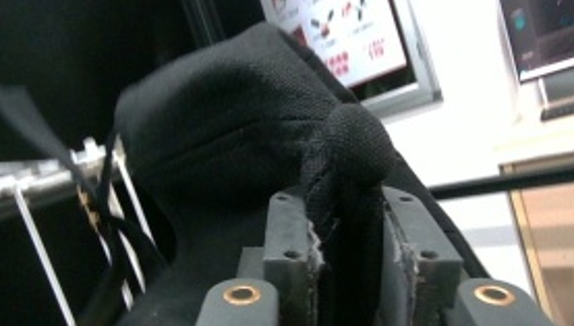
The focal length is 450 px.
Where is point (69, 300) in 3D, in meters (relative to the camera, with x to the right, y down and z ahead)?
(-0.565, 0.357, 1.159)

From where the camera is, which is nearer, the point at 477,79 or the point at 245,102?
the point at 245,102

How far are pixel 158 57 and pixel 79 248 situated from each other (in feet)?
2.116

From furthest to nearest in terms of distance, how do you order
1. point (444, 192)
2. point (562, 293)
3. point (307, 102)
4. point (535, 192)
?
point (562, 293), point (535, 192), point (444, 192), point (307, 102)

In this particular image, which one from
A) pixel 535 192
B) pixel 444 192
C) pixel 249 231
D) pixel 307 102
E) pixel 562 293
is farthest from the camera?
pixel 562 293

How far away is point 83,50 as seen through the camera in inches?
52.12

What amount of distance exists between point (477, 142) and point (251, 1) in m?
0.908

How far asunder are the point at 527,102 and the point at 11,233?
167.6 centimetres

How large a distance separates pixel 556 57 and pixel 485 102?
344mm

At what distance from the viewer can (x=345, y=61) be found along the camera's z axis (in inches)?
58.50

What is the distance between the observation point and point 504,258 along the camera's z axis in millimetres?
1372

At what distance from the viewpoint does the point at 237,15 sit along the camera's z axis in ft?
5.195

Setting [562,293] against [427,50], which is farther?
[562,293]

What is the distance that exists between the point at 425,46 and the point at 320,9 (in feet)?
1.248

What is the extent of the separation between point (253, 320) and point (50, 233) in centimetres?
125.9

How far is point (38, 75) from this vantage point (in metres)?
1.225

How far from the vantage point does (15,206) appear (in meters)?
1.113

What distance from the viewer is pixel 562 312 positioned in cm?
141.3

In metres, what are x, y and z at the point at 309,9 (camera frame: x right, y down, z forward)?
(0.077, -0.503, 1.520)

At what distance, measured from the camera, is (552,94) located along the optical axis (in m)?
1.709

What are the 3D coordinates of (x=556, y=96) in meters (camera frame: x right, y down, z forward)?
(1.032, -0.253, 1.703)

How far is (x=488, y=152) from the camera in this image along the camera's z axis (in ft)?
4.385

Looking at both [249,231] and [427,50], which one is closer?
[249,231]
